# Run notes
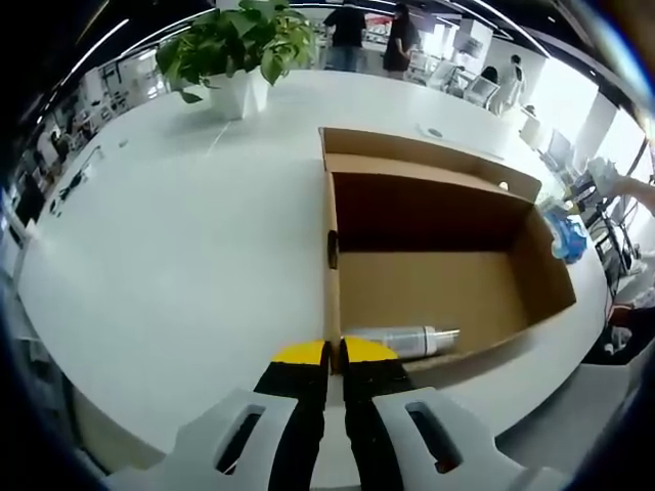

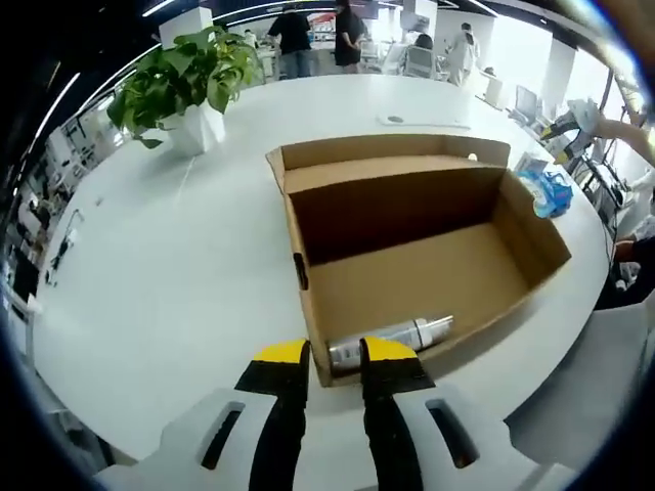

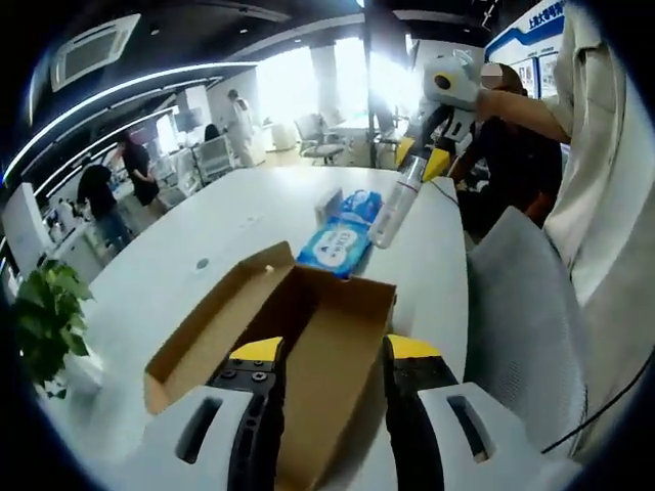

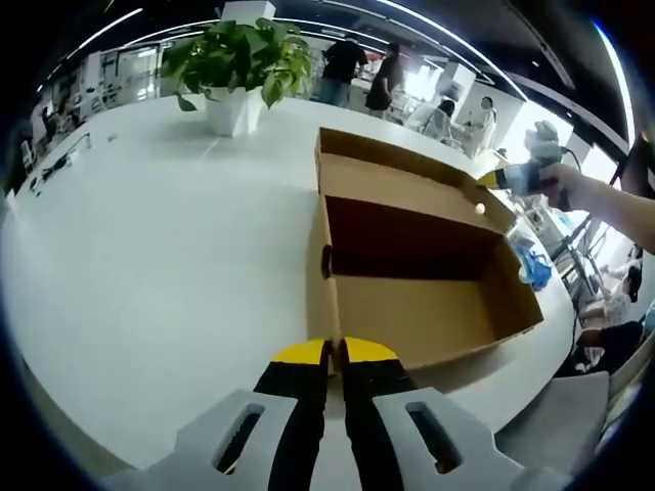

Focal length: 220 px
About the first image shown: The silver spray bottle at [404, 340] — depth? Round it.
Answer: 16 cm.
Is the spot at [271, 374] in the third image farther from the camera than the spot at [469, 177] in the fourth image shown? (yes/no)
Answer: No.
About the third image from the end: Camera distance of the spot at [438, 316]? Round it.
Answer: 20 cm.
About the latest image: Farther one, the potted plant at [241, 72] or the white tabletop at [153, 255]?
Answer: The potted plant.
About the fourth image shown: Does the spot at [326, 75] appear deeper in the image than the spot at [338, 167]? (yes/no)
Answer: Yes.
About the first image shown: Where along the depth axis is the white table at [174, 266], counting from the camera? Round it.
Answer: 21 cm.
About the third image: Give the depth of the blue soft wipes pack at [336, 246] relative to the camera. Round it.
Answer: 43 cm.
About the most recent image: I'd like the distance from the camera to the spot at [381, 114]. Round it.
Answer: 234 cm.
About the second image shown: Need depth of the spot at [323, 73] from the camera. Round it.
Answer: 222 cm.
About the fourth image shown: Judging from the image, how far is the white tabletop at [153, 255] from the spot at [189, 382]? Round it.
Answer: 16 cm.
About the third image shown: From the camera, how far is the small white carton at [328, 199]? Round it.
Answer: 54 cm.
